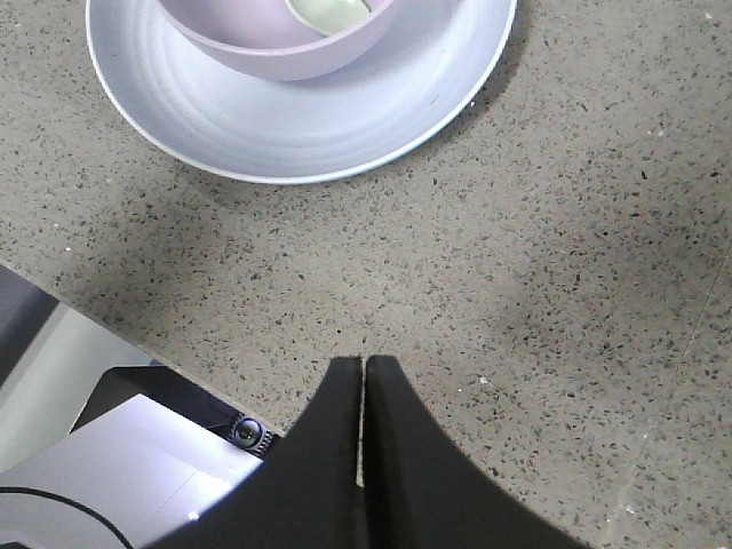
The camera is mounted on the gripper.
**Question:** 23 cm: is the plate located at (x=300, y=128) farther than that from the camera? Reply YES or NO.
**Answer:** YES

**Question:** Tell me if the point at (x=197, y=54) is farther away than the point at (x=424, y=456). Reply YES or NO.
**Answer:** YES

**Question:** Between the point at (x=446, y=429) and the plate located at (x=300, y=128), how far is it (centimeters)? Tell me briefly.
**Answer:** It comes to 16.3 cm.

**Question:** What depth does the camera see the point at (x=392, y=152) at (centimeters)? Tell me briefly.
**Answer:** Close to 25.8 cm.

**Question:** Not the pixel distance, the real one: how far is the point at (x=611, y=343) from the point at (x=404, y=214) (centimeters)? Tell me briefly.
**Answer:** Estimated: 11.2 cm.

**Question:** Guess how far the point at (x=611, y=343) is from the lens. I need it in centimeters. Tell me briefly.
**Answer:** 25.6 cm, roughly.

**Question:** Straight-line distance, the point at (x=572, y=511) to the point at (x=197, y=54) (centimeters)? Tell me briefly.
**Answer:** Close to 28.7 cm.

